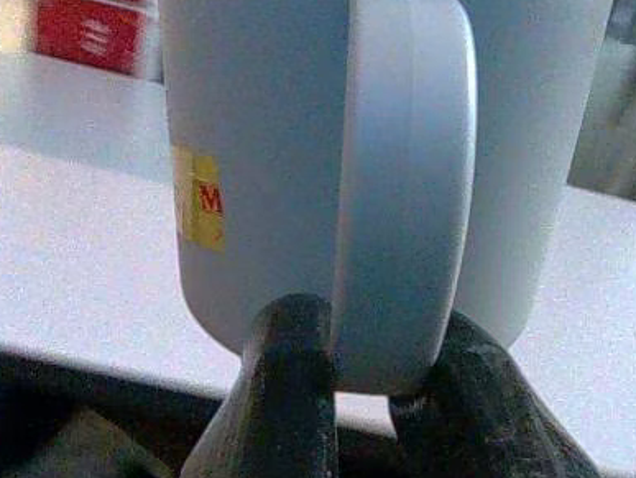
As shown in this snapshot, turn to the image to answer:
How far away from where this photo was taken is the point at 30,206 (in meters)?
0.392

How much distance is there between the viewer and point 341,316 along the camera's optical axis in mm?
74

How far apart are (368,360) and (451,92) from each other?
3.1 centimetres

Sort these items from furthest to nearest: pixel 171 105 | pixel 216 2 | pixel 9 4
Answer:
pixel 9 4, pixel 171 105, pixel 216 2

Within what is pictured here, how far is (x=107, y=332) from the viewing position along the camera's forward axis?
28.4cm

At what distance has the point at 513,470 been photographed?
6.1 centimetres

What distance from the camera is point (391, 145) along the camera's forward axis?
0.068 metres

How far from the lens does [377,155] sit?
6.8cm

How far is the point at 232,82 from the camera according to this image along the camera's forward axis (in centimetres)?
10.3

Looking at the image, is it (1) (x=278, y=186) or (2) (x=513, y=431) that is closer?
(2) (x=513, y=431)

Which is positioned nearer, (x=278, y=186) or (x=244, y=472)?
(x=244, y=472)

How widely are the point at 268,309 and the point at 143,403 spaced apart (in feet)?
0.601

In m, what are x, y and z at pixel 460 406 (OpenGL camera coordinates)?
(0.015, -0.018, -0.069)

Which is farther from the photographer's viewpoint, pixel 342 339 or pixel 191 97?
pixel 191 97

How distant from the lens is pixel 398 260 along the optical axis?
69 mm

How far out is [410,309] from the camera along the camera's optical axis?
72 millimetres

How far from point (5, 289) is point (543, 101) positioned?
270mm

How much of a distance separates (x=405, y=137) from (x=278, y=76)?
3.4 cm

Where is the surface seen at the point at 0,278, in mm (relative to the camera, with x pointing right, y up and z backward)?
(-150, -19, -311)

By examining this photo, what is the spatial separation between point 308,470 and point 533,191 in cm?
7.0

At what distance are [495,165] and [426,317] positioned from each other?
0.124ft

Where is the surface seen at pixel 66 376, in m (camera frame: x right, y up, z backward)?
(-0.102, -0.056, -0.266)

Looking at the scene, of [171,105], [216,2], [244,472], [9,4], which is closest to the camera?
[244,472]
